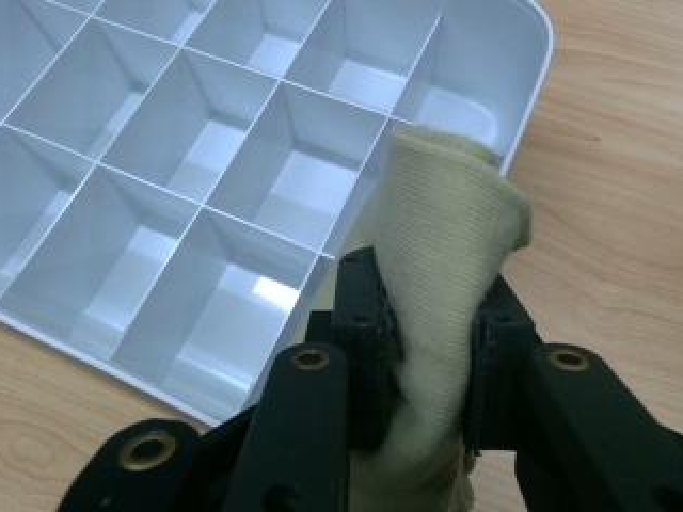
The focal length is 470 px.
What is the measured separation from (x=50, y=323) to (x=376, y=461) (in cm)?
20.0

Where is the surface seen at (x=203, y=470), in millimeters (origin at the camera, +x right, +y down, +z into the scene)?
(-18, 28, 61)

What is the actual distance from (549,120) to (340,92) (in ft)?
0.439

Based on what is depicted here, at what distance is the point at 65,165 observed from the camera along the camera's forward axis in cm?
26.8

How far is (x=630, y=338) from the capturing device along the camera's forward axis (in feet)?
0.760

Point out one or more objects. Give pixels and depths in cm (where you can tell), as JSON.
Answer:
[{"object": "tray", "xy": [515, 97]}, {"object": "folded beige cloth", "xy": [442, 246], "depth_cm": 7.9}]

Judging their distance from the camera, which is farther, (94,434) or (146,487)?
(94,434)

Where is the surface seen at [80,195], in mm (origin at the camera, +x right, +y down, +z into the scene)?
(-126, -29, 231)

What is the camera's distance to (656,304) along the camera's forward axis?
236 mm

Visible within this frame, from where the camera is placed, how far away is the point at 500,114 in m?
0.277

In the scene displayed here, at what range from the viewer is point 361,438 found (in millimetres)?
80

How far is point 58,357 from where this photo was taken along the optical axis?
26.1 centimetres

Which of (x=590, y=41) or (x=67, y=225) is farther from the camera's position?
(x=590, y=41)

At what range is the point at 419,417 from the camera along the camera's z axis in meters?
0.080

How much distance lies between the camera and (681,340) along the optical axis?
228 mm

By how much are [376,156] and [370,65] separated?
106 millimetres

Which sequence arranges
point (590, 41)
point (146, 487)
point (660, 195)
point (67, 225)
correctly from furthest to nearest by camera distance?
point (590, 41) > point (660, 195) > point (67, 225) > point (146, 487)
